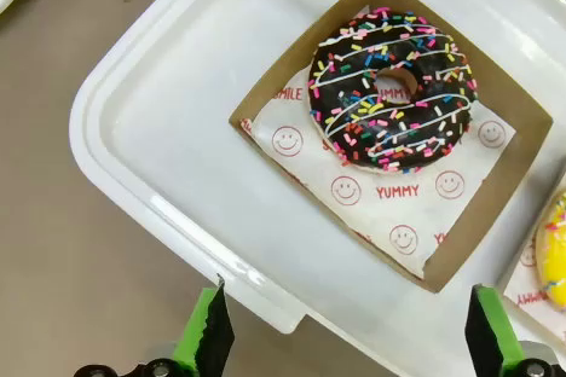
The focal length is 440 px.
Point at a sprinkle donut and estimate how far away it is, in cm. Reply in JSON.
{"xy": [377, 133], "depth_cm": 22.0}
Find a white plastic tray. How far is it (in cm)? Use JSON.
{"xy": [154, 139], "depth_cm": 23.5}
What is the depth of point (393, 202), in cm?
25.0
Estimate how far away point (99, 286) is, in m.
0.227
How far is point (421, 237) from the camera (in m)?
0.248
